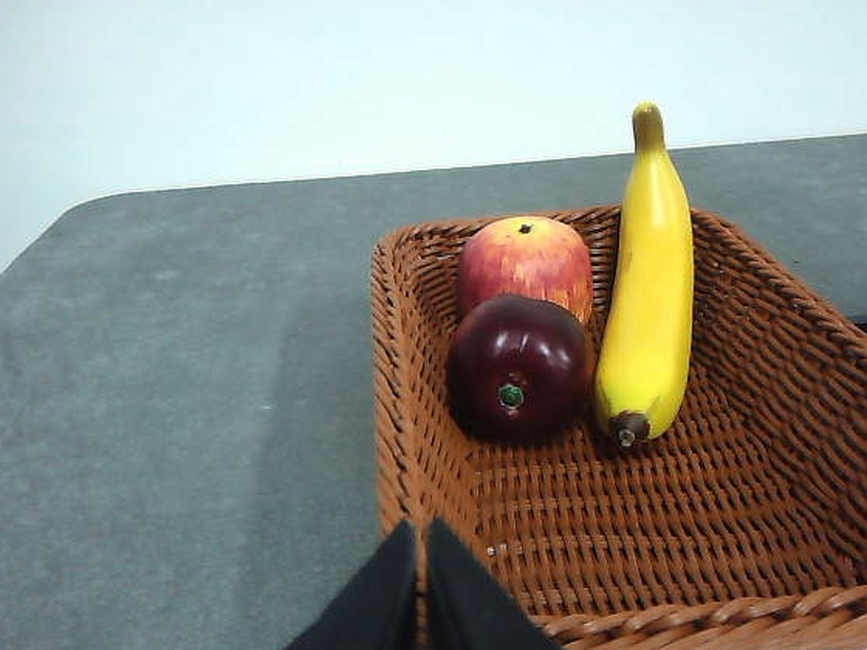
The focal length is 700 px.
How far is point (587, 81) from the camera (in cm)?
68.0
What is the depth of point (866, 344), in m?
0.272
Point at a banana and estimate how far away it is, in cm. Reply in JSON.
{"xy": [643, 370], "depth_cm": 29.1}
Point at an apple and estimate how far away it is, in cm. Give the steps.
Pixel: (528, 256)
Endpoints: (461, 264), (591, 271)
Size in the image = √((591 − 461)² + (271 − 264)²) = 130 px
True size ≈ 6.4 cm
Distance from the camera = focal length × true size / size in the image = 700 × 6.4 / 130 = 34.5 cm
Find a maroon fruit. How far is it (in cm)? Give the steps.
Pixel: (522, 359)
Endpoints: (447, 359), (591, 380)
Size in the image = √((591 − 447)² + (380 − 359)²) = 146 px
True size ≈ 6.2 cm
Distance from the camera = focal length × true size / size in the image = 700 × 6.2 / 146 = 29.7 cm
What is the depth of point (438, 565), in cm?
10.2
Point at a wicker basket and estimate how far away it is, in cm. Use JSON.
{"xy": [731, 548], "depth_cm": 26.1}
